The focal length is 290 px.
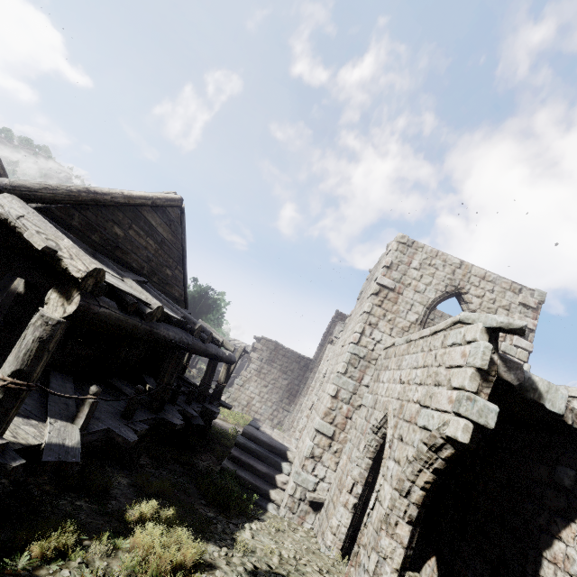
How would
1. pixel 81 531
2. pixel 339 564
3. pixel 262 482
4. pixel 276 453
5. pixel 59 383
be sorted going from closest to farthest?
pixel 81 531 → pixel 59 383 → pixel 339 564 → pixel 262 482 → pixel 276 453

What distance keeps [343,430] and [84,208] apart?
992cm

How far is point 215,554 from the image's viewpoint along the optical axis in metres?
5.05

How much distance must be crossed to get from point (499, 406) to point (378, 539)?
389 centimetres

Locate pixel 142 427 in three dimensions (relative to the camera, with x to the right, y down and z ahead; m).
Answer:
(-3.35, 3.21, 6.64)

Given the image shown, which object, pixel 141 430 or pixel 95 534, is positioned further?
pixel 141 430

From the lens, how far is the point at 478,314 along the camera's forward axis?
208 inches

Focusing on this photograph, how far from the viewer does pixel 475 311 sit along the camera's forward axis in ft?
35.8

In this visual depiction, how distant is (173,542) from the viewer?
4668mm

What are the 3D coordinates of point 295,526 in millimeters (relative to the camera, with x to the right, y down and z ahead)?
(198, 6948, 8438)

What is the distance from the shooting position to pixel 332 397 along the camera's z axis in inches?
399

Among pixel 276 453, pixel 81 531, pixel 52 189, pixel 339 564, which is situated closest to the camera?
pixel 81 531

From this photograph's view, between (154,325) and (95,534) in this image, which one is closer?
(95,534)

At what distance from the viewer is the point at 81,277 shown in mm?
4371

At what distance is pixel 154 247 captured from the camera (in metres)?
9.52

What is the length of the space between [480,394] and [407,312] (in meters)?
6.51

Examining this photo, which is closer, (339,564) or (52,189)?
(52,189)

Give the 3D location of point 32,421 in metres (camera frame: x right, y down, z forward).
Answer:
(-4.28, 2.23, 4.84)

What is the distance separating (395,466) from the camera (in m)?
5.80

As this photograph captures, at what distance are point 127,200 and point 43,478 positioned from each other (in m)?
6.33

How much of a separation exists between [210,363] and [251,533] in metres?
6.74

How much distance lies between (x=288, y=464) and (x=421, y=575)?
4.97 meters

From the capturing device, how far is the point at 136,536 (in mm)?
4609
